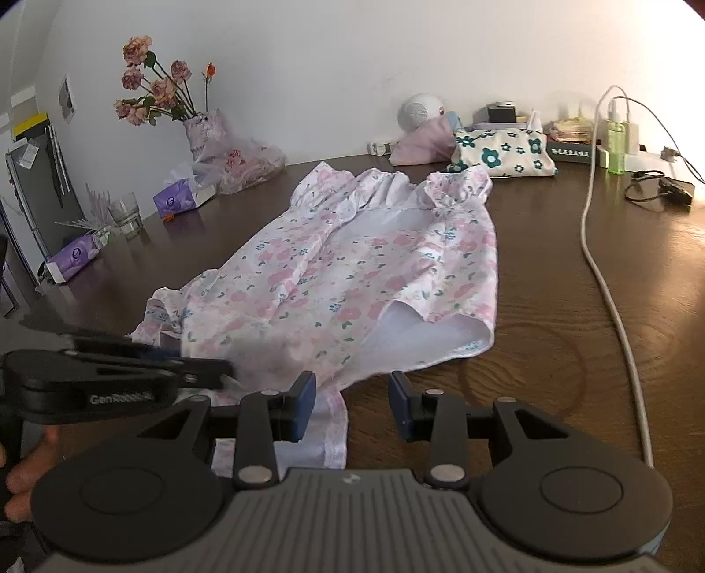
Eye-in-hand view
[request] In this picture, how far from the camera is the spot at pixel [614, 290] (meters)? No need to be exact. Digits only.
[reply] 0.20
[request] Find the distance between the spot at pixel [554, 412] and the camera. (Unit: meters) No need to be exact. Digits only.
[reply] 0.14
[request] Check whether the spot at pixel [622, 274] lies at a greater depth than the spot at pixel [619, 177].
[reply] No
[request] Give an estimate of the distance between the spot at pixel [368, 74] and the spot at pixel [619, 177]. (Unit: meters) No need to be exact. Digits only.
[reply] 0.56
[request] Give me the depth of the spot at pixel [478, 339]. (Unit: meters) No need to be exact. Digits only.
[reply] 0.19
